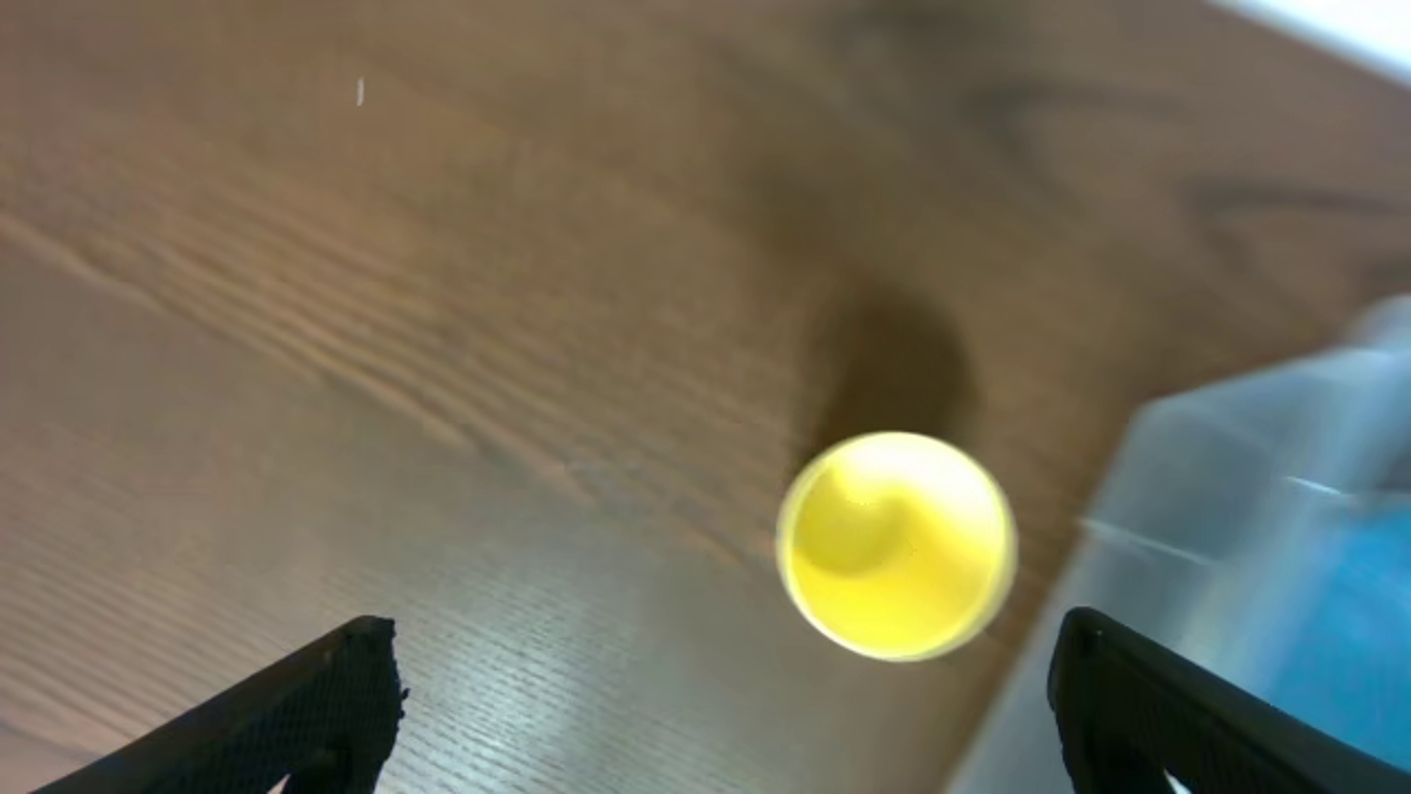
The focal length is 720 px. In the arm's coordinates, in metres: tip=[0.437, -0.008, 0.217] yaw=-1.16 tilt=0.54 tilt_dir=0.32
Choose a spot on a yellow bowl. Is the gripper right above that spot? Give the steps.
Yellow bowl: pixel (898, 552)
Where the gripper would land: (680, 513)
Error right in the picture ~ 0.097 m
Error up in the picture ~ -0.016 m
Picture right, in the arm's axes = (cos(yaw), sin(yaw)) = (cos(-1.16), sin(-1.16)) = (0.399, -0.917)
Picture up, in the arm's axes = (-sin(yaw), cos(yaw)) = (0.917, 0.399)
Move = error right * picture right + error up * picture up = 0.097 * (0.399, -0.917) + (-0.016) * (0.917, 0.399) = (0.024, -0.095) m
Goal = tip + move = (0.437, -0.008) + (0.024, -0.095) = (0.461, -0.103) m
Length of the move = sqrt(0.024**2 + (-0.095)**2) = 0.098 m
Lined up (within 0.02 m)? 0.098 >= 0.02, so no
